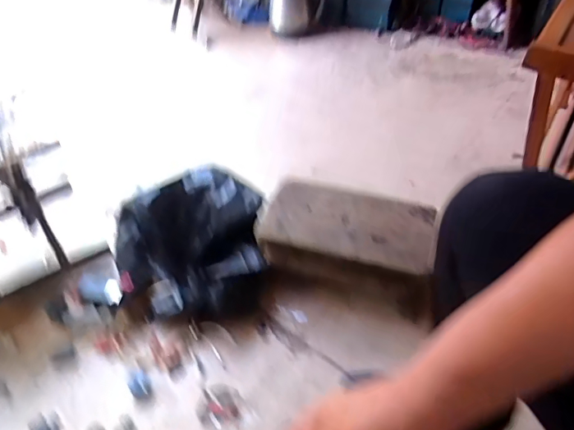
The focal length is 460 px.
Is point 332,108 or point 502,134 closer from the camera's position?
point 502,134

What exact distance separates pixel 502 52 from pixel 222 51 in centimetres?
96.2

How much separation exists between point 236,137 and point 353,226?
2.529 ft

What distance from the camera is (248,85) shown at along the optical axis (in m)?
1.460

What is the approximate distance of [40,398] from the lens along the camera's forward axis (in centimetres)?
75.3

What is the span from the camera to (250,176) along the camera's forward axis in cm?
142.4

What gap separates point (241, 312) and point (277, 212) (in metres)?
0.197

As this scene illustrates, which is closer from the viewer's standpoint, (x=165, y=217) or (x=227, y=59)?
(x=165, y=217)

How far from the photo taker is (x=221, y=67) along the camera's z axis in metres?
1.588

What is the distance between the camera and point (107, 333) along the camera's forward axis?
0.826 meters

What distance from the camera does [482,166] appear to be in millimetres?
1189

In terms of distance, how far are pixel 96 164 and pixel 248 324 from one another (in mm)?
1204

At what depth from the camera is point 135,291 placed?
86.5cm

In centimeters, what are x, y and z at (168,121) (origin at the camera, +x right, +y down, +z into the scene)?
(-42.8, -33.7, 167.8)

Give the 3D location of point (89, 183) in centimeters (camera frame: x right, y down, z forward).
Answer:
(-71.4, -11.5, 167.9)

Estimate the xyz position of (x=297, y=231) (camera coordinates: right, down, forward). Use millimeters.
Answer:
(18, 27, 784)

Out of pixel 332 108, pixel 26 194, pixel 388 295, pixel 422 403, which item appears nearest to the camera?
pixel 422 403

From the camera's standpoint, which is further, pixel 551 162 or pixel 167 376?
pixel 551 162

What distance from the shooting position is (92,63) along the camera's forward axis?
193.0cm

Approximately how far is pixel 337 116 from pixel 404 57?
1.497 ft

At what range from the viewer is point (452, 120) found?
1.356 meters

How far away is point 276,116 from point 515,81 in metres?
0.748

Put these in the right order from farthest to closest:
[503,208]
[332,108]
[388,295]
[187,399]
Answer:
[332,108], [388,295], [187,399], [503,208]
